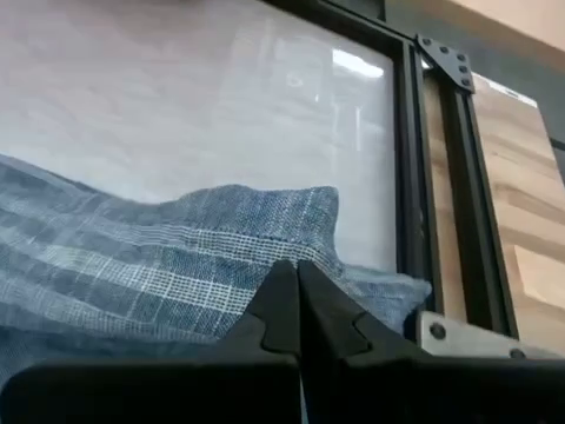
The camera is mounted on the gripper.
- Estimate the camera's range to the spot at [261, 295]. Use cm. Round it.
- 8 centimetres.
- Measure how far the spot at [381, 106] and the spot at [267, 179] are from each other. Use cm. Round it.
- 15 centimetres.
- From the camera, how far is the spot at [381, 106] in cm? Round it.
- 34 centimetres.
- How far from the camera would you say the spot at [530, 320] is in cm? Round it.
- 27 centimetres.
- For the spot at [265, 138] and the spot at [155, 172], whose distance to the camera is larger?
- The spot at [265, 138].
